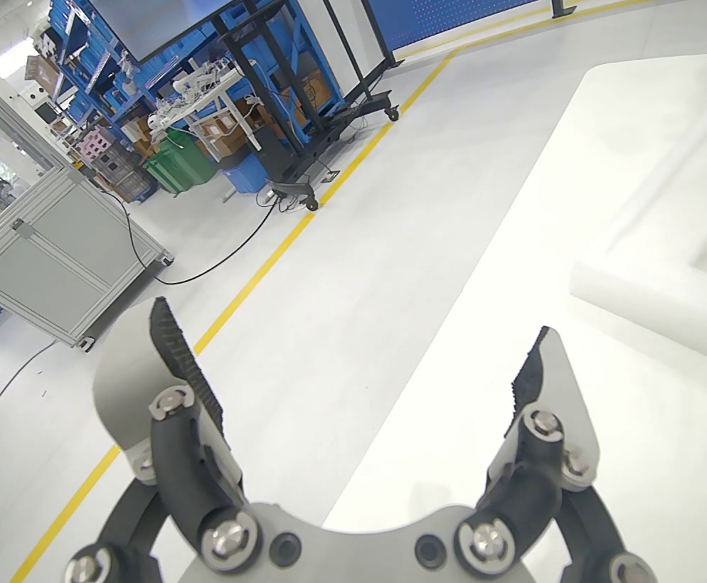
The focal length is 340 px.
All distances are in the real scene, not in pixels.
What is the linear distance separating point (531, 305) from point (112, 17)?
6.149 ft

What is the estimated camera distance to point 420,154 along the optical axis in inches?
77.06

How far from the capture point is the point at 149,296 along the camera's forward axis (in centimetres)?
251.2

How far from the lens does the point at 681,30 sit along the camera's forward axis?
157.8 centimetres

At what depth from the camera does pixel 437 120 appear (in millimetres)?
2152

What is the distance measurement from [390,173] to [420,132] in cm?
41.1

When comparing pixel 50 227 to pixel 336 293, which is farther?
pixel 50 227

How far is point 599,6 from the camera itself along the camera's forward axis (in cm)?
215.4

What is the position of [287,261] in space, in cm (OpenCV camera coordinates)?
(-35.9, -16.4, 188.4)

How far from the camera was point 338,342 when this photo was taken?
1292 mm

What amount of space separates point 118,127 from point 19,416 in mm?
3638

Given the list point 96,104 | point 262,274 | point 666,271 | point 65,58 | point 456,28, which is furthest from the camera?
point 96,104

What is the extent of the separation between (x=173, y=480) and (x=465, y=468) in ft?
0.814

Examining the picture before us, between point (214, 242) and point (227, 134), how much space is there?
900mm

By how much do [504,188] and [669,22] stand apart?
4.929 feet

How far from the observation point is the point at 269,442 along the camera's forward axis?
1130 mm

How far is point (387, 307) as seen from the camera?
129.5cm

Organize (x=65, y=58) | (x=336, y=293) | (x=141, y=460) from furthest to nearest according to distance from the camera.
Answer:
(x=65, y=58) → (x=336, y=293) → (x=141, y=460)

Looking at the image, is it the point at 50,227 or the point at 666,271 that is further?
the point at 50,227

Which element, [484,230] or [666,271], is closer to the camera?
[666,271]

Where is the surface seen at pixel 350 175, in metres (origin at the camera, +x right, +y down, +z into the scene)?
(-0.020, -0.739, 2.216)

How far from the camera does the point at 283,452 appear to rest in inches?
42.48

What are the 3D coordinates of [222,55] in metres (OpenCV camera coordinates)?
(-1.018, -1.840, 2.687)
